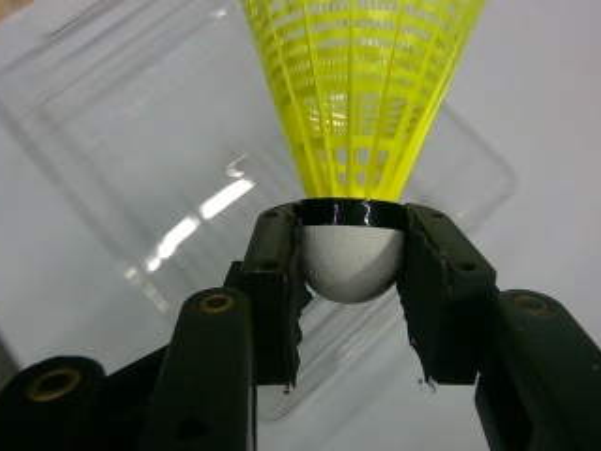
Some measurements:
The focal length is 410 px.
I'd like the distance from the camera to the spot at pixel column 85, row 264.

251 millimeters or so.

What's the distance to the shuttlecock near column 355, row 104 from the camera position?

Maybe 92 millimeters.

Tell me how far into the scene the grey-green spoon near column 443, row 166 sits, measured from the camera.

I'd need a view that shows the grey-green spoon, and this one doesn't.

